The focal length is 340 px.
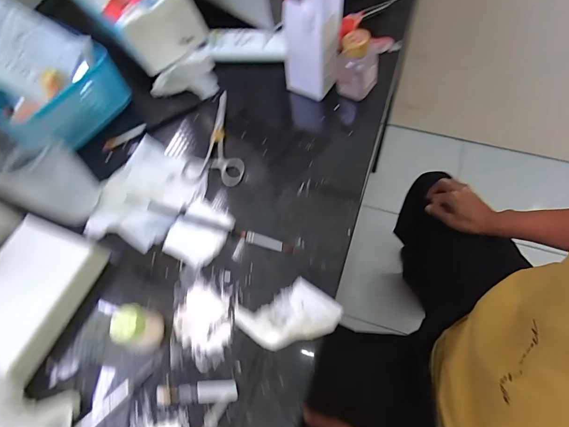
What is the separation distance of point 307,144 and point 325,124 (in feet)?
0.215

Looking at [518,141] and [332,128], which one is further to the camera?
[518,141]

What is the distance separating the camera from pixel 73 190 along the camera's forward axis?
0.366 metres

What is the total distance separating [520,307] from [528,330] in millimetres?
41

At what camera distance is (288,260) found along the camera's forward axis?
0.339 metres

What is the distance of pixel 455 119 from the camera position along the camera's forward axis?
4.150ft

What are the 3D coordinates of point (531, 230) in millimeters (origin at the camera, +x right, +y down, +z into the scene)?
(395, 28, 512)

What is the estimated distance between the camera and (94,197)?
38.6 cm

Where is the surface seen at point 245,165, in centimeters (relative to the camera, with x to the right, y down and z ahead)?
(-4.4, -5.4, 39.9)

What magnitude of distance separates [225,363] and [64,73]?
1.263 feet

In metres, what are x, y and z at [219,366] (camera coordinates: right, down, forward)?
(-0.058, 0.138, 0.298)

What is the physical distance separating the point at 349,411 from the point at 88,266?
0.411m

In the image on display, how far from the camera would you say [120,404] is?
0.287 meters

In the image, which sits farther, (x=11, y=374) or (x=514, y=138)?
(x=514, y=138)

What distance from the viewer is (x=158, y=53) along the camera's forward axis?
18.63 inches

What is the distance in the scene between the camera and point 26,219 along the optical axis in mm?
354

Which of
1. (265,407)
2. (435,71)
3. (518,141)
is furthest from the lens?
(518,141)

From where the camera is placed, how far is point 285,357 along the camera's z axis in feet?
0.985

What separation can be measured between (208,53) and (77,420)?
46.1cm

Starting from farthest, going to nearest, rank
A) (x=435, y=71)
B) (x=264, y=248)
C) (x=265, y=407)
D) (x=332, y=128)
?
1. (x=435, y=71)
2. (x=332, y=128)
3. (x=264, y=248)
4. (x=265, y=407)

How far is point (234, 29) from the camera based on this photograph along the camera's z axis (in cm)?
51.2

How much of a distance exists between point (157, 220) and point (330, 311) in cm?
20.7

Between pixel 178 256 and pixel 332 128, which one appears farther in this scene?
pixel 332 128
